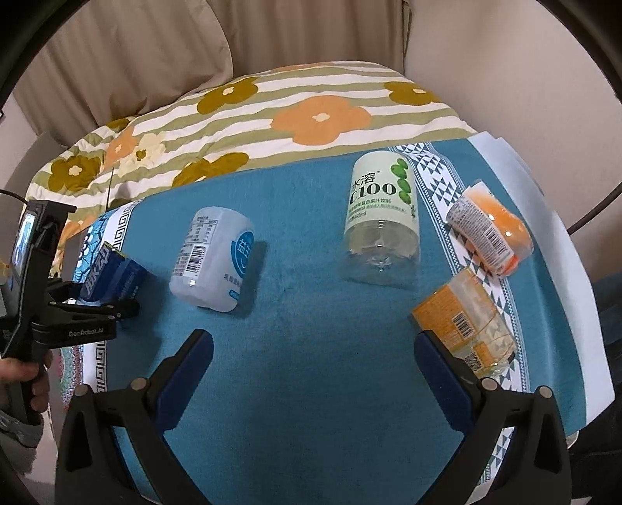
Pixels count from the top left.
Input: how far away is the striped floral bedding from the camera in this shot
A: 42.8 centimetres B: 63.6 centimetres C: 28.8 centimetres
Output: B
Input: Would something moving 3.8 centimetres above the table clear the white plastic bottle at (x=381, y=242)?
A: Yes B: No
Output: B
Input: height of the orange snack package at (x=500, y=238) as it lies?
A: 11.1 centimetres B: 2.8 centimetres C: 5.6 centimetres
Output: C
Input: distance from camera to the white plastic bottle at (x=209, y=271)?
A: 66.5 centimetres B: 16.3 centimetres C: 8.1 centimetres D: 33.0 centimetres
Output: B
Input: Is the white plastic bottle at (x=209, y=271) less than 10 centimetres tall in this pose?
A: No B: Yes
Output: B
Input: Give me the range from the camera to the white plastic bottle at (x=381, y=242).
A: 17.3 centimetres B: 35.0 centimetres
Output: A
